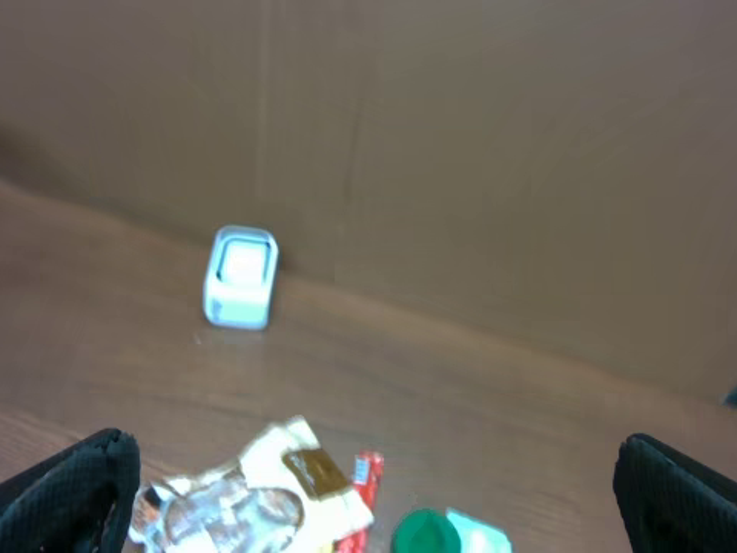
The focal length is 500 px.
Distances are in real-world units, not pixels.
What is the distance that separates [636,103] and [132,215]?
31.34 inches

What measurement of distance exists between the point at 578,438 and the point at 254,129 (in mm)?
628

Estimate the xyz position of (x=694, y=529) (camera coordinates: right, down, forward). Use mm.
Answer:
(48, 37, 72)

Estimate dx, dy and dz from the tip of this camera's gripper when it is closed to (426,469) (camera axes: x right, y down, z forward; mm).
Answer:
(69, 203, 518)

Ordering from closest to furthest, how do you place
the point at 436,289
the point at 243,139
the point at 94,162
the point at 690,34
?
the point at 690,34
the point at 243,139
the point at 436,289
the point at 94,162

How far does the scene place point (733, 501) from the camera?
0.065 m

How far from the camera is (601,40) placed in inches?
20.31

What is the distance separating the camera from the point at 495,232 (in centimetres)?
69.8

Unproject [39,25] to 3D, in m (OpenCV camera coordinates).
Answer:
(-0.477, -0.364, 0.724)

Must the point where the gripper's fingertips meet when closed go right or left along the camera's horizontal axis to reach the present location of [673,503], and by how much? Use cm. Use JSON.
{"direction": "right", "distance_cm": 4.5}

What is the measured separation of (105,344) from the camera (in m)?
0.676

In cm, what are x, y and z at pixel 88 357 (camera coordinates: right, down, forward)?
(-36.7, 10.6, 65.8)

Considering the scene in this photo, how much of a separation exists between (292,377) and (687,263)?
1.787 feet

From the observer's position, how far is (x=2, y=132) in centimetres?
88.4

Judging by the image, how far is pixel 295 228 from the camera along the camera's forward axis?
2.642 ft

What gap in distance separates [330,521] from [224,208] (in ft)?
1.689

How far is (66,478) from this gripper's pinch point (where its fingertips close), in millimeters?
51

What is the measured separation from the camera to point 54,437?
571mm

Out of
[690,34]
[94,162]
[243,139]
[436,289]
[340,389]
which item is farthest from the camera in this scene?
[94,162]

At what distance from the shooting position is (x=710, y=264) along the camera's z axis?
629 mm

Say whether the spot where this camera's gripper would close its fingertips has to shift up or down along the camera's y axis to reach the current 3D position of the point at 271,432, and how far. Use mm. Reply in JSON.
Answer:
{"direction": "down", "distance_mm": 155}

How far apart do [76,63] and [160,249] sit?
11.82 inches

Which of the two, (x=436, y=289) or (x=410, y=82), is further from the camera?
(x=436, y=289)

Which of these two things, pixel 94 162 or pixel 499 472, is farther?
pixel 94 162

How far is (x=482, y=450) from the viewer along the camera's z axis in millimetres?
643

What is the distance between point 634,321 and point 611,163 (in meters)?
0.257

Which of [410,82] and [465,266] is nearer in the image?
[410,82]
